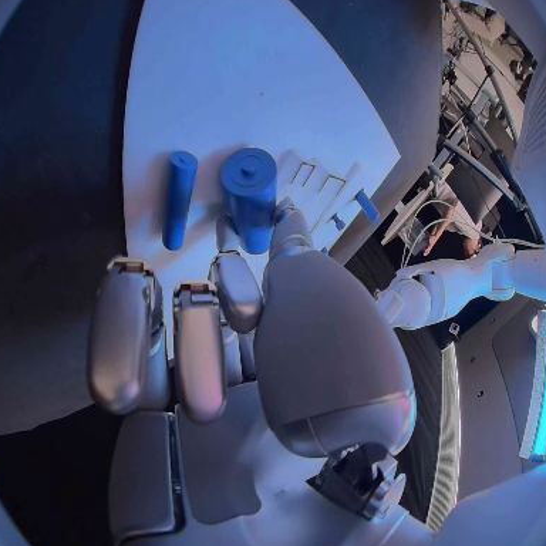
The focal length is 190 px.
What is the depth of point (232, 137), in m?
0.099
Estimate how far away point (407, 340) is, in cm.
167.2
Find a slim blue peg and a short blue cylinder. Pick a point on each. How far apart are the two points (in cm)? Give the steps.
Slim blue peg: at (178, 196), depth ≈ 8.9 cm
Short blue cylinder: at (248, 196), depth ≈ 9.8 cm
Offset in the image plane ≈ 3.6 cm
Depth offset = 9.8 - 8.9 = 0.9 cm
Straight-line distance = √(offset in the image plane² + depth offset²) = √(3.6² + 0.9²) = 3.7 cm
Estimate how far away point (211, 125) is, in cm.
8.7
